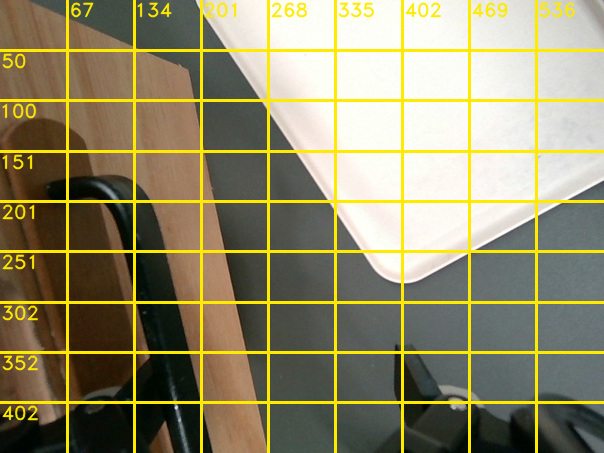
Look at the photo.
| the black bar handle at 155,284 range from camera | 11.5 cm. |
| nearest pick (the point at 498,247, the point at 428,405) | The point at 428,405. |
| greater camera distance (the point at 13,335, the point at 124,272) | The point at 124,272. |
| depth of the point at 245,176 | 40.2 cm. |
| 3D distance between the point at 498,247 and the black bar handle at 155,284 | 32.5 cm. |
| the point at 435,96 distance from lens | 33.3 cm. |
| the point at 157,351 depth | 11.3 cm. |
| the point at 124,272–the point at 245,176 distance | 26.0 cm. |
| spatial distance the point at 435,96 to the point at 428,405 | 29.9 cm. |
